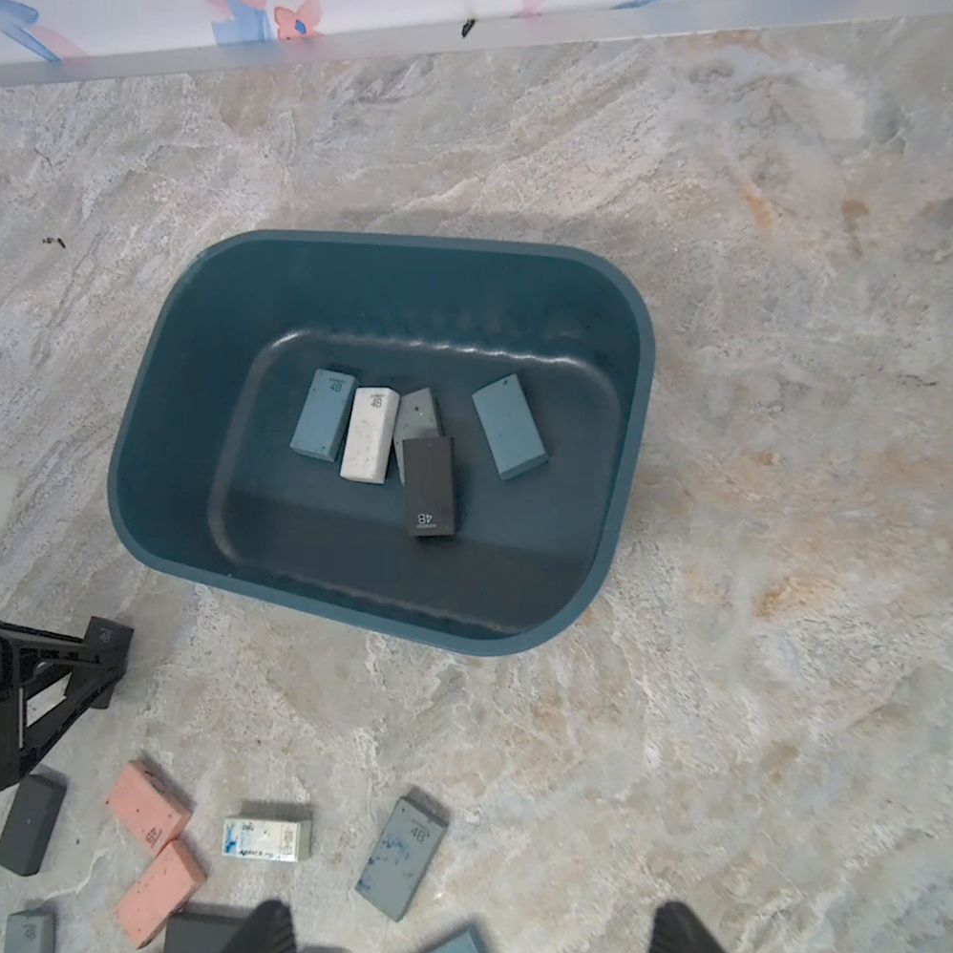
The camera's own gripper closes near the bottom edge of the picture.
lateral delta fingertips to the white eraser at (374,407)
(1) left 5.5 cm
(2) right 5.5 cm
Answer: 1
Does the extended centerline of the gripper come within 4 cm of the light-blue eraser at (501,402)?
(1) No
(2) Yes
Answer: 2
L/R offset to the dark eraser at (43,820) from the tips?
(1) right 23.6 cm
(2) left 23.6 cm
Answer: 2
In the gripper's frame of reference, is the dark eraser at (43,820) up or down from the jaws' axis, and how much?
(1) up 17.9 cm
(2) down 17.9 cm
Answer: 2
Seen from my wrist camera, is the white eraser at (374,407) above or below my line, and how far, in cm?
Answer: Up 1.1 cm.
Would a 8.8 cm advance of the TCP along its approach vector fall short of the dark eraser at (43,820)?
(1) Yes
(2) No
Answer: 1
